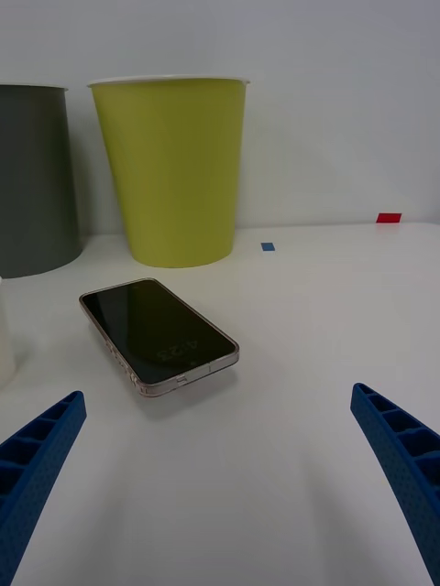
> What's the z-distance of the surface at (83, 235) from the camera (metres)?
roughly 0.642 m
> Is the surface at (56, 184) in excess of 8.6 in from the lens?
yes
